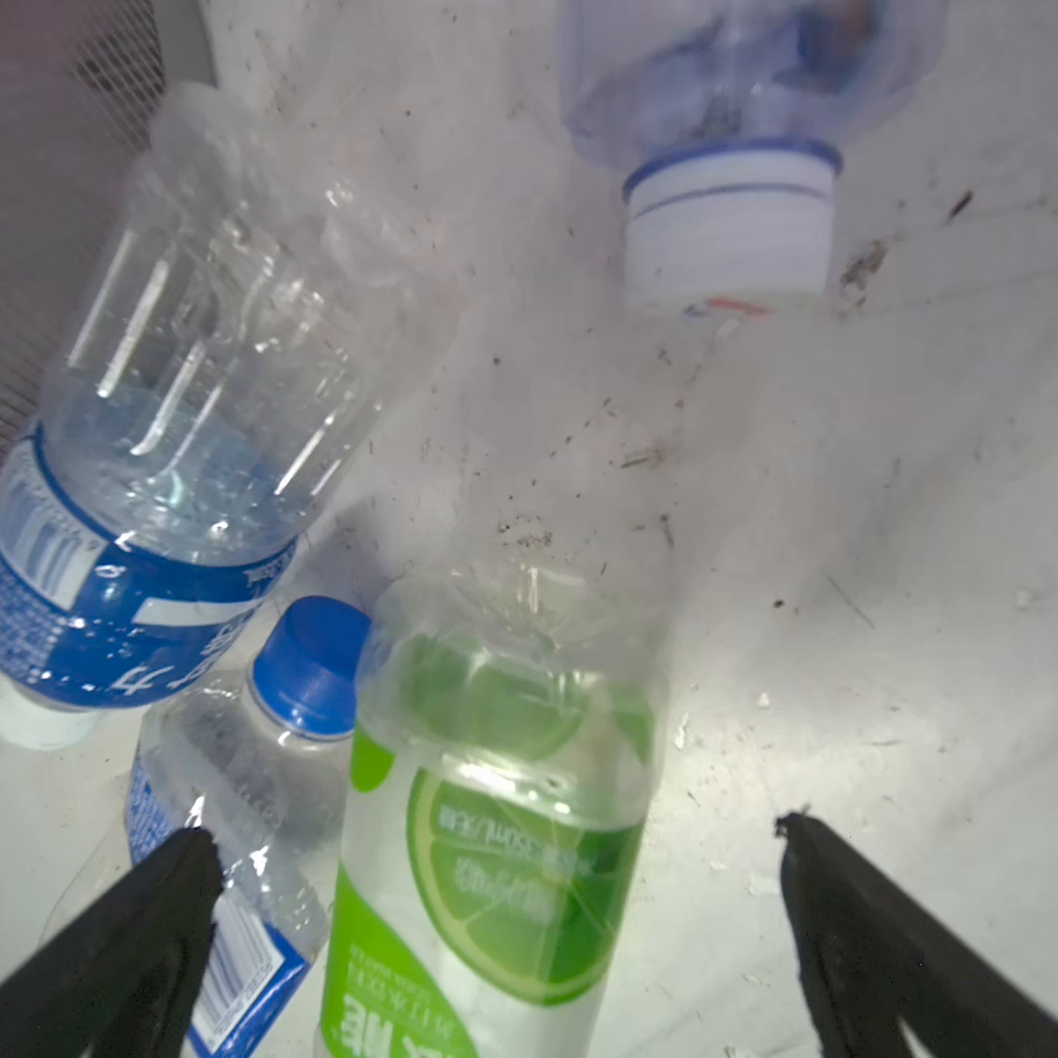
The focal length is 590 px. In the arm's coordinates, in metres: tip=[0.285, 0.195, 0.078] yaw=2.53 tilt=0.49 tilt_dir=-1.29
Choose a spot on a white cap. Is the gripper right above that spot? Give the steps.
White cap: at (727, 211)
Going straight down, the gripper lands at: (500, 823)
Gap right in the image ~ 0.031 m
Gap up in the image ~ 0.091 m
Image right, in the arm's axes = (cos(yaw), sin(yaw)) = (cos(2.53), sin(2.53)) = (-0.819, 0.574)
Image up, in the arm's axes = (-sin(yaw), cos(yaw)) = (-0.574, -0.819)
Move = gap right * image right + gap up * image up = 0.031 * (-0.819, 0.574) + 0.091 * (-0.574, -0.819) = (-0.078, -0.057) m
New position = tip + move = (0.285, 0.195) + (-0.078, -0.057) = (0.207, 0.138) m
Distance to move = sqrt((-0.078)**2 + (-0.057)**2) = 0.097 m
Lined up (within 0.02 m)? 0.097 >= 0.02, so no
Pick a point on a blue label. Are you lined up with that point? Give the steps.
Blue label: at (105, 622)
Going straight down, the gripper lands at: (500, 823)
Gap right in the image ~ -0.085 m
Gap up in the image ~ 0.024 m
Image right, in the arm's axes = (cos(yaw), sin(yaw)) = (cos(2.53), sin(2.53)) = (-0.819, 0.574)
Image up, in the arm's axes = (-sin(yaw), cos(yaw)) = (-0.574, -0.819)
Move = gap right * image right + gap up * image up = -0.085 * (-0.819, 0.574) + 0.024 * (-0.574, -0.819) = (0.056, -0.068) m
New position = tip + move = (0.285, 0.195) + (0.056, -0.068) = (0.341, 0.127) m
Distance to move = sqrt(0.056**2 + (-0.068)**2) = 0.088 m
Lined up (within 0.02 m)? 0.088 >= 0.02, so no
